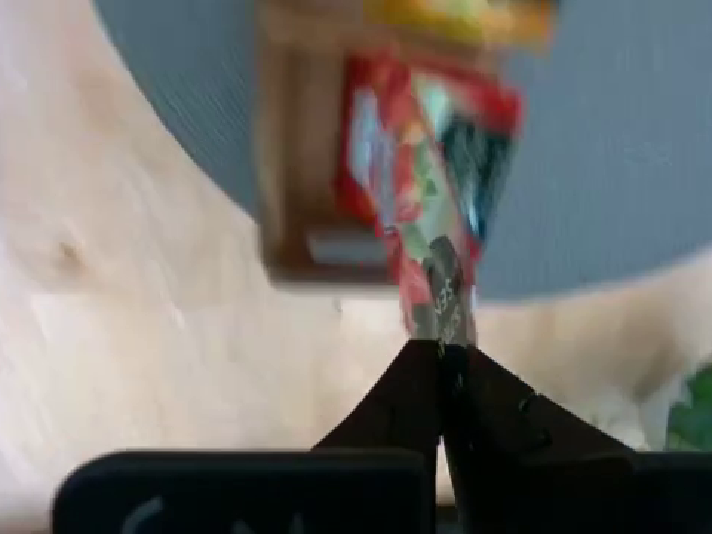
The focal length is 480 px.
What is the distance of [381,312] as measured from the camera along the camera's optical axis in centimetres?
26.5

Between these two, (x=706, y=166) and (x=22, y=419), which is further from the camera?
(x=22, y=419)

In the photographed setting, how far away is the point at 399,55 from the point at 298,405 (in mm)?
218

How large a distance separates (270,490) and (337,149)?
0.488 feet

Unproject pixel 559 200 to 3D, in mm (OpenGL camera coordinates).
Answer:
(103, 33, -237)

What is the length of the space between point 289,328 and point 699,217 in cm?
23.1

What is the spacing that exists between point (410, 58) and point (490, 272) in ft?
0.450

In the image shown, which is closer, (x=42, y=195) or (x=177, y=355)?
(x=42, y=195)

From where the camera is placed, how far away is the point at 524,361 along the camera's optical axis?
29.8cm

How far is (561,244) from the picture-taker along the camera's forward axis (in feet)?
0.826

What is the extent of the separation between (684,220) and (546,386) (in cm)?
13.4

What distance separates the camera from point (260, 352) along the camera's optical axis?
273 millimetres

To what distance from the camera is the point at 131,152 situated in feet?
0.673

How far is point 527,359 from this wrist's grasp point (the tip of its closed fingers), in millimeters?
215

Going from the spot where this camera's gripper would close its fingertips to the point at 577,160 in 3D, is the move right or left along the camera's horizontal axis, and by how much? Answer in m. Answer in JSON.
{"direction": "right", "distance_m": 0.089}

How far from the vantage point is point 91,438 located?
0.980 feet

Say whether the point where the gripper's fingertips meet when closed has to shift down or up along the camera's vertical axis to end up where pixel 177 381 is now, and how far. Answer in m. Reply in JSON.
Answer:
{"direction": "down", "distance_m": 0.046}

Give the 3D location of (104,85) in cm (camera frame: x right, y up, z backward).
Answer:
(-9.6, 6.9, -19.0)

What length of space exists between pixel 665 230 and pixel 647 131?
0.063 meters

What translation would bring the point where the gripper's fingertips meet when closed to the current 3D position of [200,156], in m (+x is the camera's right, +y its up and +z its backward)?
(-0.083, 0.066, -0.100)

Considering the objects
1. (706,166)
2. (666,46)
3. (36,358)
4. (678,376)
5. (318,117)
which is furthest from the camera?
(678,376)

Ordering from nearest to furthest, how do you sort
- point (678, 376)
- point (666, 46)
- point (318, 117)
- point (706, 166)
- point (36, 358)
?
point (318, 117) → point (666, 46) → point (706, 166) → point (36, 358) → point (678, 376)

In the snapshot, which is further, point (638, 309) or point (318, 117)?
point (638, 309)

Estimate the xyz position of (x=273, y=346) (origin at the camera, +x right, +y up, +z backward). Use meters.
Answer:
(-0.045, -0.044, -0.272)

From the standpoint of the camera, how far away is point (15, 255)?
0.227 m

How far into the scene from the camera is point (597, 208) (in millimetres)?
242

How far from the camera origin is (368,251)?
0.571ft
